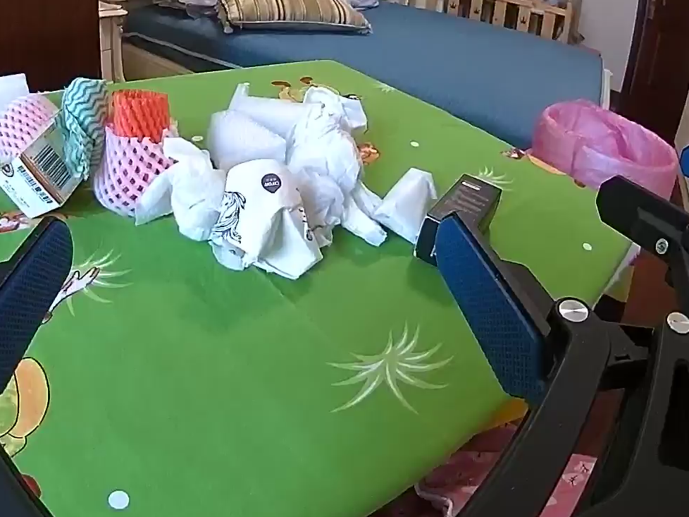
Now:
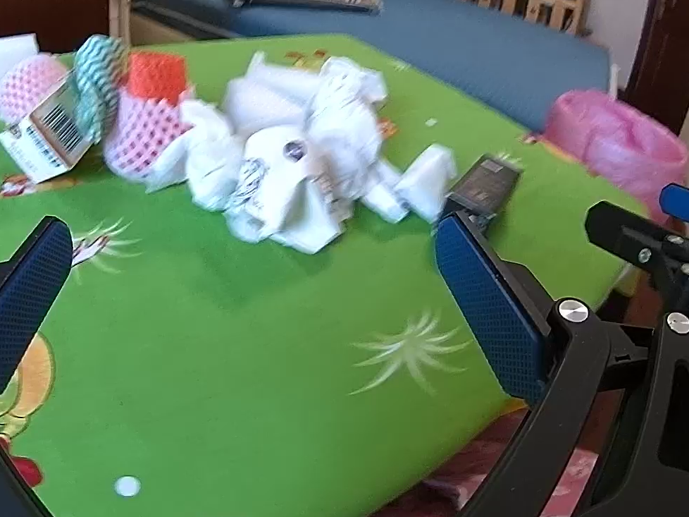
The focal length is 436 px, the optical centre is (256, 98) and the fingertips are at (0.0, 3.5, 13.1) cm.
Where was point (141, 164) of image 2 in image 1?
[128, 199]
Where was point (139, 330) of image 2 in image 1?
[129, 354]
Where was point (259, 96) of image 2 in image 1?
[241, 129]
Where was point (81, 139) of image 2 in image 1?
[70, 176]
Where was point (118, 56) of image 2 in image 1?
[102, 96]
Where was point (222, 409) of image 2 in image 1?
[209, 426]
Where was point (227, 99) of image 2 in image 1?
[210, 132]
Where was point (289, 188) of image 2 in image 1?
[267, 218]
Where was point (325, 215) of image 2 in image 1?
[304, 242]
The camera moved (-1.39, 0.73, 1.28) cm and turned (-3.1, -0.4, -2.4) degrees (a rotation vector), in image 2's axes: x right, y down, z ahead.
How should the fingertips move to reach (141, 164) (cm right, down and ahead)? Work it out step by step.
Match in image 1: (128, 199)
Lens distortion: too large to triangulate
Estimated depth ≈ 30.9 cm
Right of the camera ≈ -8.4 cm
Down from the camera ≈ 4.9 cm
Offset = (right, down, depth) − fingertips = (-8.4, 4.9, 30.9) − (0.0, 3.5, 13.1) = (-8.4, 1.4, 17.8) cm
If I closed now, would that point be between the fingertips? no
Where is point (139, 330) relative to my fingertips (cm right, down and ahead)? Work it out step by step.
Match in image 1: (129, 354)
Lens distortion: too large to triangulate
Estimated depth ≈ 20.7 cm
Right of the camera ≈ -6.4 cm
Down from the camera ≈ 12.6 cm
Offset = (right, down, depth) − fingertips = (-6.4, 12.6, 20.7) − (0.0, 3.5, 13.1) = (-6.4, 9.1, 7.6) cm
If I closed now, would that point be between the fingertips? no
